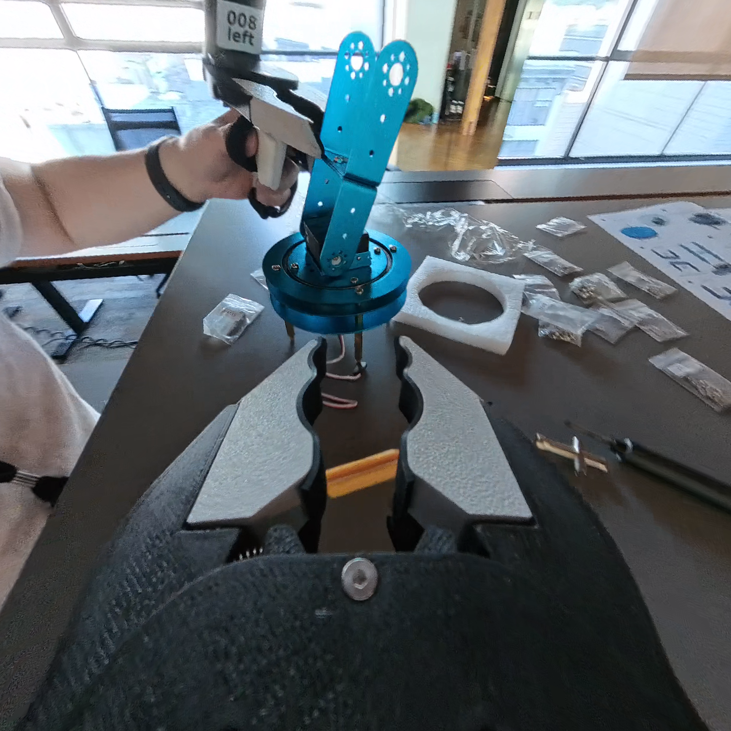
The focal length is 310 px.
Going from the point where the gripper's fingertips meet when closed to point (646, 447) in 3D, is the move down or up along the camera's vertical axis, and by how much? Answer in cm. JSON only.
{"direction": "down", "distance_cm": 7.0}

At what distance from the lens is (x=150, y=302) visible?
213.9 cm

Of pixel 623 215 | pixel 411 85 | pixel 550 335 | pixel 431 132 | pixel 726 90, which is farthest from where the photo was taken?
pixel 726 90

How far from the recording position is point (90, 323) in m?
1.980

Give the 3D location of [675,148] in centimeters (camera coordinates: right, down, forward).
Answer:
(361.6, -252.5, 357.2)

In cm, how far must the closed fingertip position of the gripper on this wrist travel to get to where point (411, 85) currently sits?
13.5

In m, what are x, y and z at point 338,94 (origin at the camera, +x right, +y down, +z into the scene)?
(-0.016, -0.161, 0.183)

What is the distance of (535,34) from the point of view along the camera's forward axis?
267.4 centimetres

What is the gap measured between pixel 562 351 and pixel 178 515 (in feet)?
1.066

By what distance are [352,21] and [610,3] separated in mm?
2240

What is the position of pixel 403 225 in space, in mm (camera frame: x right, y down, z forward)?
(57, -213, 465)

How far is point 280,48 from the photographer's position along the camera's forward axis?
254.1cm

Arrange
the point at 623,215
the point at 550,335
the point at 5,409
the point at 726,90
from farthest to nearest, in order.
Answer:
the point at 726,90 > the point at 623,215 > the point at 550,335 > the point at 5,409

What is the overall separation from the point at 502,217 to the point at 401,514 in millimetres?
487

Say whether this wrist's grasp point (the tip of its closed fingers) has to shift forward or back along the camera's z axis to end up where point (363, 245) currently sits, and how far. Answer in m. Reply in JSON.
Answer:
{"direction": "forward", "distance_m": 0.078}

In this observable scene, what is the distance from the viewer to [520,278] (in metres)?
0.370

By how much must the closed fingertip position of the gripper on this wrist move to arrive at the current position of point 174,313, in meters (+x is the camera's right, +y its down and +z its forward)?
(-0.196, -0.041, 0.164)

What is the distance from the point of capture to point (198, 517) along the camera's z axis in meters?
0.063

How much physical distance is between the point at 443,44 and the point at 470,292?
317.3cm

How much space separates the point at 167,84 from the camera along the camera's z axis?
2589mm

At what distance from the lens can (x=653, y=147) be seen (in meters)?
3.536

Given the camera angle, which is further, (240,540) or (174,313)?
(174,313)

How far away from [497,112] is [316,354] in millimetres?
3678

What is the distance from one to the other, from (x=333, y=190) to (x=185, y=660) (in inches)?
10.15

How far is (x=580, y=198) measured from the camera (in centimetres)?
56.3

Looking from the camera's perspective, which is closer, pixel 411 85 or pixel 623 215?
pixel 411 85

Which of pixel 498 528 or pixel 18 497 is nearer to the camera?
pixel 498 528
